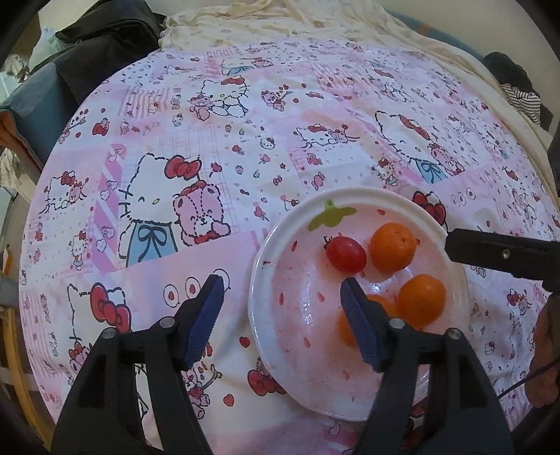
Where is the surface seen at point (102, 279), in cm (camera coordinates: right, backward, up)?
(-15.1, -13.1, -4.7)

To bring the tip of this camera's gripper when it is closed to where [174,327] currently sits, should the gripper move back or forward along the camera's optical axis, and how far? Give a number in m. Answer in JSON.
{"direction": "back", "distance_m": 0.060}

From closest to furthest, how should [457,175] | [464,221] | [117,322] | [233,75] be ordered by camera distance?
[117,322], [464,221], [457,175], [233,75]

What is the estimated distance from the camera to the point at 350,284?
106 millimetres

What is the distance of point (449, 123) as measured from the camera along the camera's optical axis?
0.941 feet

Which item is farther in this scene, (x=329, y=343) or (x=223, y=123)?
(x=223, y=123)

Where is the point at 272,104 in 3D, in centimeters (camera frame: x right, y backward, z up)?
(-1.3, -27.5, 17.3)

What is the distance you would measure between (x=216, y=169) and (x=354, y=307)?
6.79 inches

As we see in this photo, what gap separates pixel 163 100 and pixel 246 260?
28.4 cm

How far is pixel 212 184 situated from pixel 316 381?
0.605 ft

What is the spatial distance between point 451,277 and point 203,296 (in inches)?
8.32

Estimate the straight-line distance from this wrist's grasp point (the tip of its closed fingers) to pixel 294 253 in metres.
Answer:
0.05

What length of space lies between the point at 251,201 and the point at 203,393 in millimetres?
167

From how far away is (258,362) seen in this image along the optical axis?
0.13 meters

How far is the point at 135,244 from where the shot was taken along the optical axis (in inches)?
6.09

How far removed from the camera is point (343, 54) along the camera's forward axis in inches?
15.78

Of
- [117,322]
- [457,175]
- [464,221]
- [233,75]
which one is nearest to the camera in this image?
[117,322]

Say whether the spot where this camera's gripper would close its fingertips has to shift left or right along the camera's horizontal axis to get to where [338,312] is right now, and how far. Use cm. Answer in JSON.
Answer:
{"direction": "right", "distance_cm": 4.7}

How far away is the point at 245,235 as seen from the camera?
0.556 ft

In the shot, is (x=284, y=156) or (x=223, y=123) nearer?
(x=284, y=156)

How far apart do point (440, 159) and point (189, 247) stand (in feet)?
1.06

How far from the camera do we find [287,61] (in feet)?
1.17

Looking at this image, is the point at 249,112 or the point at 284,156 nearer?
the point at 284,156

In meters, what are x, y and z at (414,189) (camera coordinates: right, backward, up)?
(0.142, -0.197, 0.037)

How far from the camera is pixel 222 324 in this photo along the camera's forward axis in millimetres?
142

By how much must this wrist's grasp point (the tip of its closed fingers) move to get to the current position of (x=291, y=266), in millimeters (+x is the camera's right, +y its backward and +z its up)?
(8, -39, 1)

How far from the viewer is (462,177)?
217 millimetres
